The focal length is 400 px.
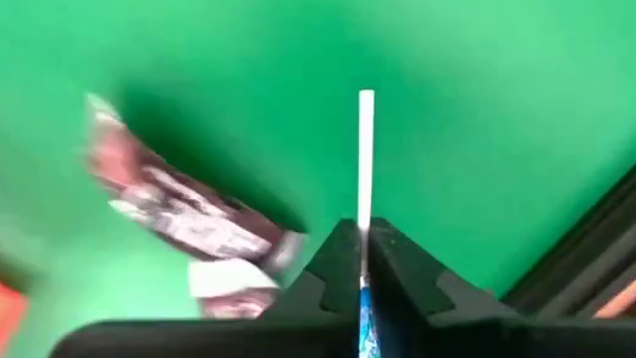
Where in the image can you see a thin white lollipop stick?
(366, 153)

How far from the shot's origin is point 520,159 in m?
0.138

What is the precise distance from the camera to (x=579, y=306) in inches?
5.88

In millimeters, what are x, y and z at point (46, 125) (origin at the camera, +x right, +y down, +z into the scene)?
(-90, -18, 131)

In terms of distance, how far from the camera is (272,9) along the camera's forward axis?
0.117 m

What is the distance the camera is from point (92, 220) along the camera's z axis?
14.6cm

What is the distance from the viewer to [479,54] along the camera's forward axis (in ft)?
0.405

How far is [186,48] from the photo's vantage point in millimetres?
121

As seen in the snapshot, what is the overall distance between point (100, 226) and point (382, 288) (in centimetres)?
11.4

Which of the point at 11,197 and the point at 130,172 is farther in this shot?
the point at 11,197

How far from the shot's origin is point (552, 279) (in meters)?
0.151

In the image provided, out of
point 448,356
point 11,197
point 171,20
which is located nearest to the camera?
point 448,356

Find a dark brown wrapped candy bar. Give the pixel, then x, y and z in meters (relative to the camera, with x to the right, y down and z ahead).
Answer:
[176, 214], at (-0.045, 0.011, 0.126)

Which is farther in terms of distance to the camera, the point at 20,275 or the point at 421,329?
the point at 20,275

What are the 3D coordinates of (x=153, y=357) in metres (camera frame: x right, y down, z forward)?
(-0.014, 0.016, 0.035)

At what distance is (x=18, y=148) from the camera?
0.134 metres

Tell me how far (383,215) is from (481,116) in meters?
0.048

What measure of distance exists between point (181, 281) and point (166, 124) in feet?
0.214
